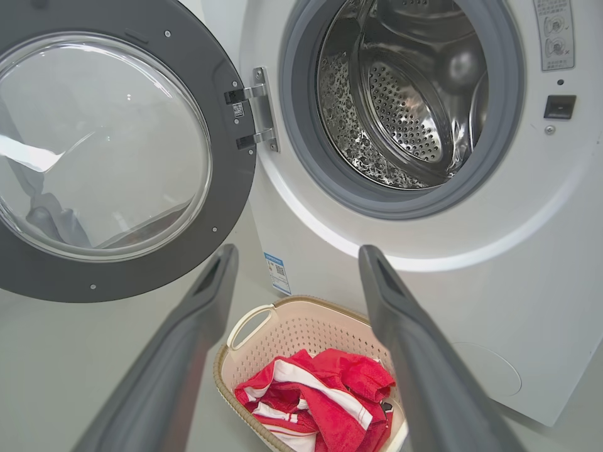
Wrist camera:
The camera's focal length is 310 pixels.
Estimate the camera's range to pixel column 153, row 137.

44.1 cm.

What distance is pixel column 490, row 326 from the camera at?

43.7 cm.

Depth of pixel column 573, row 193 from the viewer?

31.0 cm.

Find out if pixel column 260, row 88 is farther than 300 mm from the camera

Yes.

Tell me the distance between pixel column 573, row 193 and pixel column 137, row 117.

52.2 cm.

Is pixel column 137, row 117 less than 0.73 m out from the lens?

Yes.

